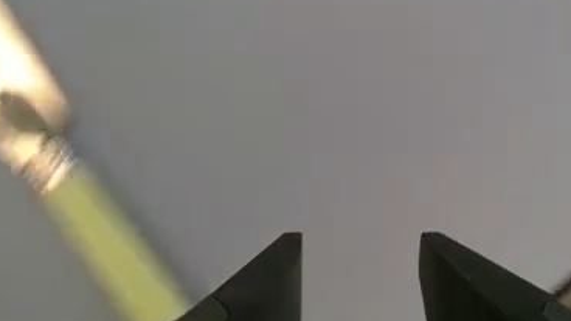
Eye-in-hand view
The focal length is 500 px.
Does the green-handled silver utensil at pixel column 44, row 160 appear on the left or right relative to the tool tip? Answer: Left.
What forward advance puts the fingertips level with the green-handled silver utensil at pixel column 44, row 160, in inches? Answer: ~1.6 inches.
